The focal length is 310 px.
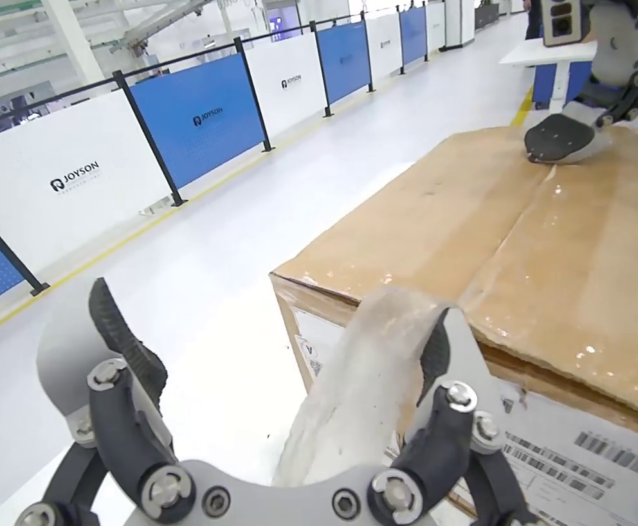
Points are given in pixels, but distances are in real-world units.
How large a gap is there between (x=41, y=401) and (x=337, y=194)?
2.155 m

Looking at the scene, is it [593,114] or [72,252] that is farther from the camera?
[72,252]

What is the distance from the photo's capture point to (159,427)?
0.075m

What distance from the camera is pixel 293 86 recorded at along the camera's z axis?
154.25 inches

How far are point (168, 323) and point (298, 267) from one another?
1488 millimetres

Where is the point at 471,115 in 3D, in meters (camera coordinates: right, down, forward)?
(1.467, -1.427, 3.237)

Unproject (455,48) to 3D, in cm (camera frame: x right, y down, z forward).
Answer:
(307.6, -486.1, 752.2)

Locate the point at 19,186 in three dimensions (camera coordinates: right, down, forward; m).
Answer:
(-2.104, -0.566, 1.887)

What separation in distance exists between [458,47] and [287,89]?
5896 millimetres

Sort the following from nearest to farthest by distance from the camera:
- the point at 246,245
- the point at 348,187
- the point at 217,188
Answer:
the point at 246,245 < the point at 348,187 < the point at 217,188

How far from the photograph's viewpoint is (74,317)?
7.4 cm

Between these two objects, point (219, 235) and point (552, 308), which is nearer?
point (552, 308)

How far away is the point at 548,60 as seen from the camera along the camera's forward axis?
1692 millimetres

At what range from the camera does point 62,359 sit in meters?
0.068

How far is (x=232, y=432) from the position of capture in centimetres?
28.2

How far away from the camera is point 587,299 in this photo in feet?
0.468

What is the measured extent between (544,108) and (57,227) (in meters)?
4.279

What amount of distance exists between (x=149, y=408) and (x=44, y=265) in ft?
9.427

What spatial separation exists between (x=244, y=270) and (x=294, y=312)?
1.593m

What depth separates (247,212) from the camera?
243.8 centimetres

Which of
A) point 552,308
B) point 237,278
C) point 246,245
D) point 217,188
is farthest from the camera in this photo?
point 217,188

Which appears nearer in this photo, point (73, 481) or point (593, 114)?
point (73, 481)

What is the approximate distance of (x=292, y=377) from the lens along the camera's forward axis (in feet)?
1.076
